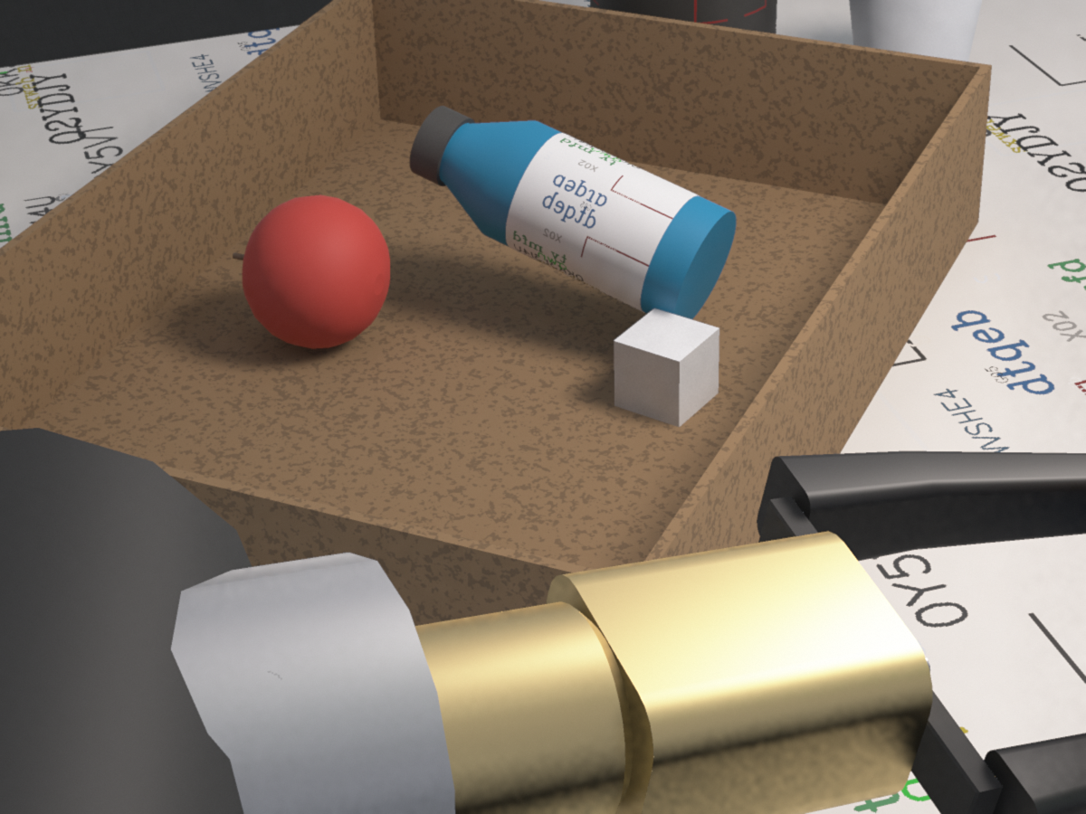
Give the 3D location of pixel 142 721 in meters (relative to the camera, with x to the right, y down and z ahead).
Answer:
(-0.061, 0.048, 0.345)

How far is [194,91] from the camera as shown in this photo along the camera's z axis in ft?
3.735

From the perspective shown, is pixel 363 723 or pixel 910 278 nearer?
pixel 363 723

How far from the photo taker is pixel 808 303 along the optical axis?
0.932m

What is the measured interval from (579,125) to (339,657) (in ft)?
2.303

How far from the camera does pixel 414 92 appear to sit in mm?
1081

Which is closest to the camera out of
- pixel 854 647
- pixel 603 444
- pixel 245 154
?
pixel 854 647

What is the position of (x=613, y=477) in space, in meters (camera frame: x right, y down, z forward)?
(0.026, 0.026, 0.827)

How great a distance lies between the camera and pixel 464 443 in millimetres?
849

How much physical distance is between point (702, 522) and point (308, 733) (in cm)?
34.1

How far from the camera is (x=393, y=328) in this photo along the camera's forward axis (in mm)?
924

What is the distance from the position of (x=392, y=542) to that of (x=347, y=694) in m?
0.311

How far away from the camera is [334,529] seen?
2.257 feet

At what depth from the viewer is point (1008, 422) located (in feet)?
2.811

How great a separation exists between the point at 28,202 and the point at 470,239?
0.212 metres

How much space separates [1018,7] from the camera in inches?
47.35

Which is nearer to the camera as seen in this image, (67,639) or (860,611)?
(67,639)

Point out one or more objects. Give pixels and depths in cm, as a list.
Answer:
- block (666,367): 84.4 cm
